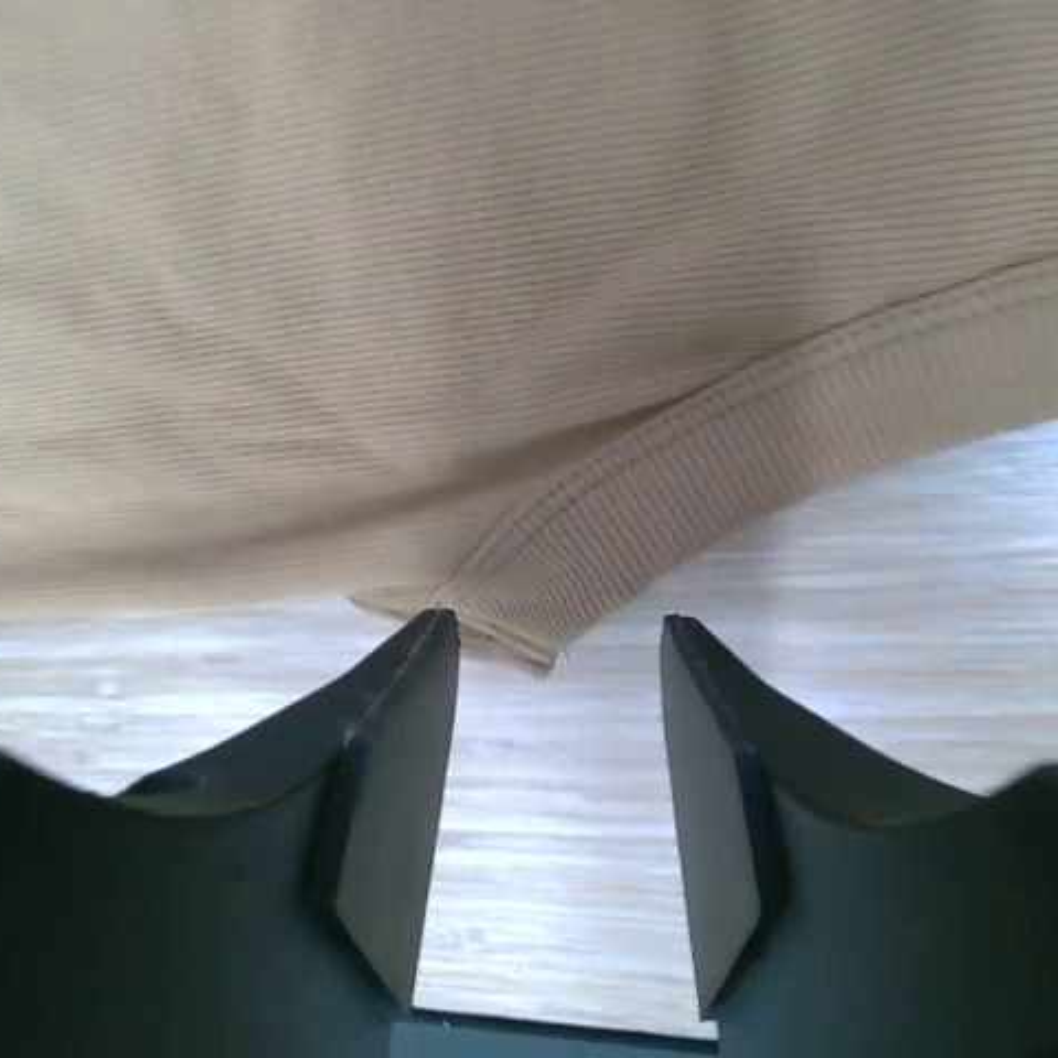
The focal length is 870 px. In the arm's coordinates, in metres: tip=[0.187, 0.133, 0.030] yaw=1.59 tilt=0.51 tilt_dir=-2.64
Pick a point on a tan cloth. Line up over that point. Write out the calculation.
Tan cloth: pixel (470, 307)
Spot straight below the gripper: (573, 596)
Error right in the image ≈ -0.019 m
Error up in the image ≈ 0.051 m
Image right, in the arm's axes = (cos(yaw), sin(yaw)) = (cos(1.59), sin(1.59)) = (-0.019, 1.000)
Image up, in the arm's axes = (-sin(yaw), cos(yaw)) = (-1.000, -0.019)
Move = error right · image right + error up · image up = -0.019 · (-0.019, 1.000) + 0.051 · (-1.000, -0.019) = (-0.051, -0.020) m
New position = tip + move = (0.187, 0.133) + (-0.051, -0.020) = (0.136, 0.113) m
Distance to move = √((-0.051)² + (-0.020)²) = 0.055 m
Lined up already (within 0.02 m)? 0.055 ≥ 0.02, so no
